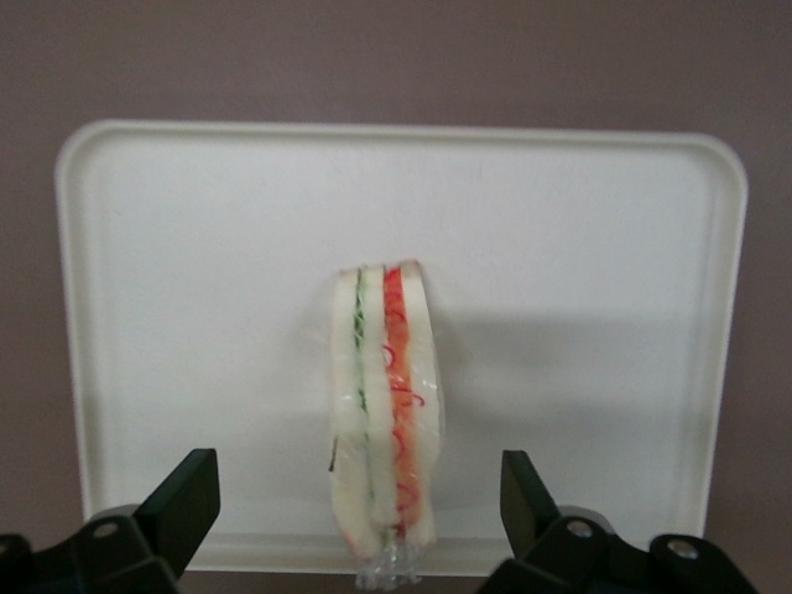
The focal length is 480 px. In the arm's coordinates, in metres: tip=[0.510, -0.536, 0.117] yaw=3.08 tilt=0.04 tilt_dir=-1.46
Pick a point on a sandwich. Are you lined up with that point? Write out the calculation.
Sandwich: at (386, 413)
Where the gripper would land: (373, 400)
Gap right in the image ~ 0.006 m
Gap up in the image ~ -0.007 m
Image right, in the arm's axes = (cos(yaw), sin(yaw)) = (cos(3.08), sin(3.08)) = (-0.998, 0.062)
Image up, in the arm's axes = (-sin(yaw), cos(yaw)) = (-0.062, -0.998)
Move = gap right * image right + gap up * image up = 0.006 * (-0.998, 0.062) + (-0.007) * (-0.062, -0.998) = (-0.006, 0.007) m
Target = tip + move = (0.510, -0.536) + (-0.006, 0.007) = (0.504, -0.529) m
Distance to move = sqrt((-0.006)**2 + 0.007**2) = 0.009 m
Lined up (within 0.02 m)? 0.009 < 0.02, so yes
